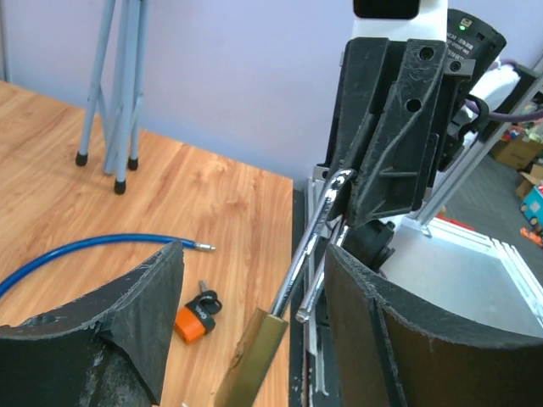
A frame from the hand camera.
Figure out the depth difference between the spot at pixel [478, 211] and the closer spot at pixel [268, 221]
255.1 cm
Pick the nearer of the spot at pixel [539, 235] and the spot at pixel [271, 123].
the spot at pixel [271, 123]
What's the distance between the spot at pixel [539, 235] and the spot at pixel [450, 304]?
331.6 cm
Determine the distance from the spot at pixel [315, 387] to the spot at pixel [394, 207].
34.1 cm
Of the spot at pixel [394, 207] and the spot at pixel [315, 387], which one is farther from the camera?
the spot at pixel [315, 387]
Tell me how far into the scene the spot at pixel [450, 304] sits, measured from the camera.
70.2 cm
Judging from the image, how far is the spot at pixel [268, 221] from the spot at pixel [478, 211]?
312.5 cm
